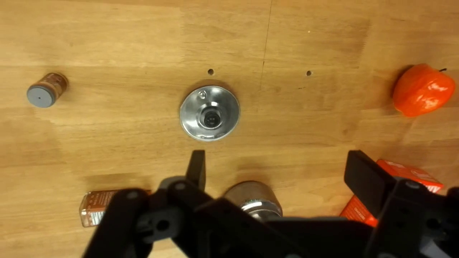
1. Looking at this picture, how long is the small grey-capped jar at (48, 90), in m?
0.057 m
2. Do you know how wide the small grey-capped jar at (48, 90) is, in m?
0.030 m
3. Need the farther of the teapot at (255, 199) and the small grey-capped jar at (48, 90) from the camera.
the teapot
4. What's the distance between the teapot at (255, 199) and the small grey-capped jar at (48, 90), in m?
0.341 m
